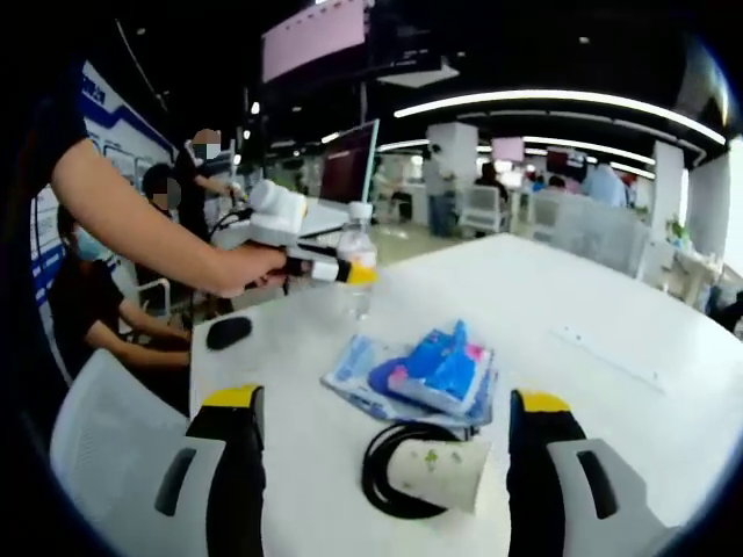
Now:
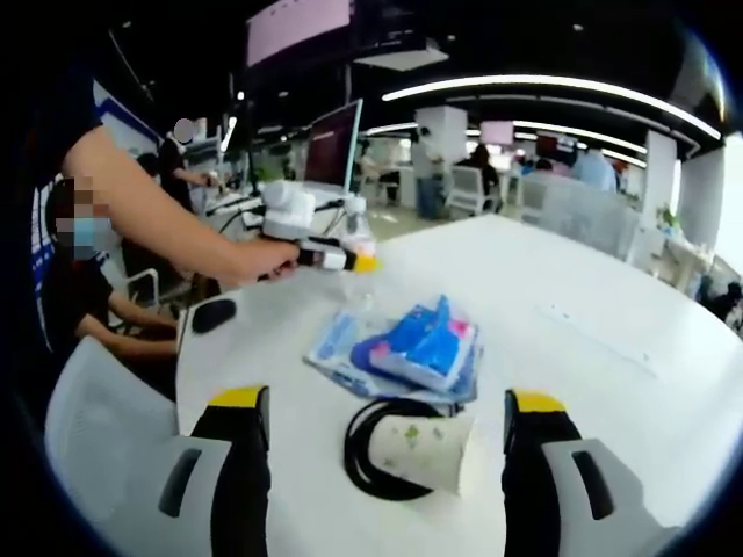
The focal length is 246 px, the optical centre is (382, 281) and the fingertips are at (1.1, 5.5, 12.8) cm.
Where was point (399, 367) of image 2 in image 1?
[417, 391]
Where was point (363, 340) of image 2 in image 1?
[381, 364]
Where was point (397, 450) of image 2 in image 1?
[416, 473]
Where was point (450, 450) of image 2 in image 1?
[468, 473]
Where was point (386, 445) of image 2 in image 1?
[405, 468]
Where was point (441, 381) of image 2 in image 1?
[457, 405]
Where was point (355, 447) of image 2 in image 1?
[374, 469]
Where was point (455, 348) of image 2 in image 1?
[471, 373]
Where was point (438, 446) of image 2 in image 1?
[456, 469]
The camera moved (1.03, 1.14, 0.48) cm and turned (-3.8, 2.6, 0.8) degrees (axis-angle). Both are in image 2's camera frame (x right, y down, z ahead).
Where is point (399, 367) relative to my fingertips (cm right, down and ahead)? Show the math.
Match in image 1: (417, 391)
Lens distortion: small
Without the rotation = (417, 391) rotated by (3.8, -2.6, -0.8) degrees = (406, 371)
Disparity in x = 406 - 399 = 7 px, too small to triangulate
Estimated depth ≈ 25.0 cm
Right of the camera ≈ 1.8 cm
Down from the camera ≈ 9.1 cm
Offset = (right, down, depth) - fingertips = (1.8, 9.1, 25.0) - (1.1, 5.5, 12.8) = (0.7, 3.6, 12.2) cm
Between the fingers? no
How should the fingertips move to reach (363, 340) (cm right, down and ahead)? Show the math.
Match in image 1: (381, 364)
Lens distortion: small
Without the rotation = (381, 364) rotated by (3.8, -2.6, -0.8) degrees = (371, 346)
Disparity in x = 371 - 363 = 8 px, too small to triangulate
Estimated depth ≈ 32.7 cm
Right of the camera ≈ -2.5 cm
Down from the camera ≈ 8.0 cm
Offset = (right, down, depth) - fingertips = (-2.5, 8.0, 32.7) - (1.1, 5.5, 12.8) = (-3.6, 2.5, 19.9) cm
Between the fingers? no
